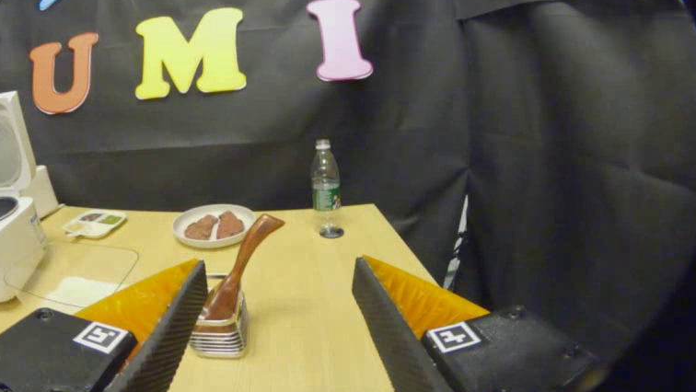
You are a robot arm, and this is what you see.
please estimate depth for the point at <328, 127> ~82.4 centimeters
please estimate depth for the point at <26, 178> ~32.3 centimeters
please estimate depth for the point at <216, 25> ~66.2 centimeters
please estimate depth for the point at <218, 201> ~82.1 centimeters
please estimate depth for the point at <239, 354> ~29.4 centimeters
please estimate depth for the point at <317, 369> ~29.5 centimeters
